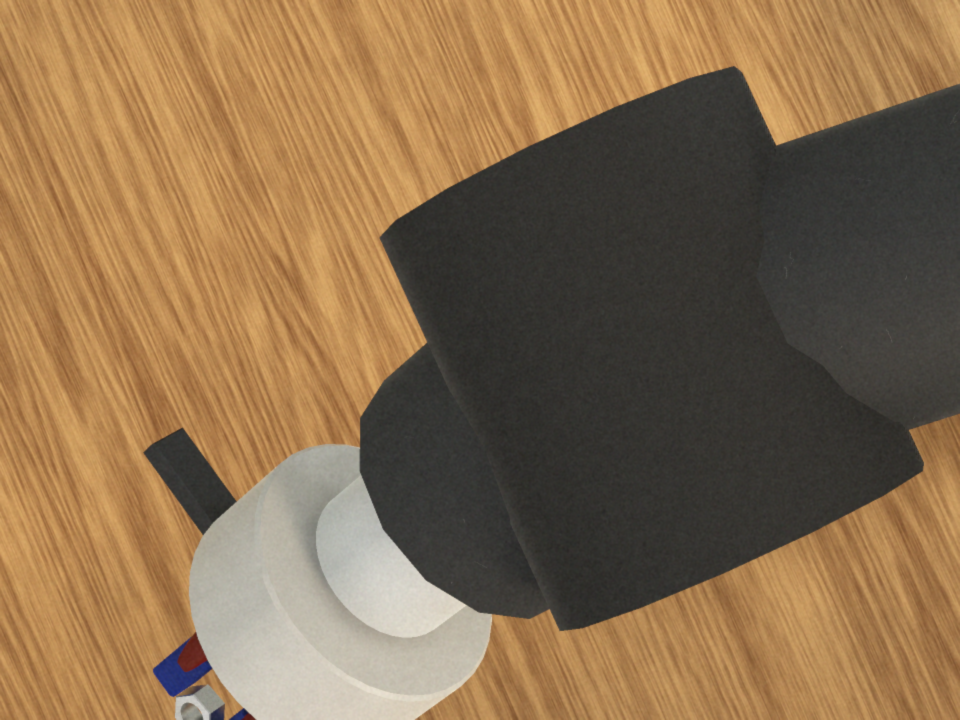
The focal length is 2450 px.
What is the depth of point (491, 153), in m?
1.054
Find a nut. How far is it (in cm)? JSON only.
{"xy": [201, 700], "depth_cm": 69.9}
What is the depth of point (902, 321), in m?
0.534
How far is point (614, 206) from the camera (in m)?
0.530
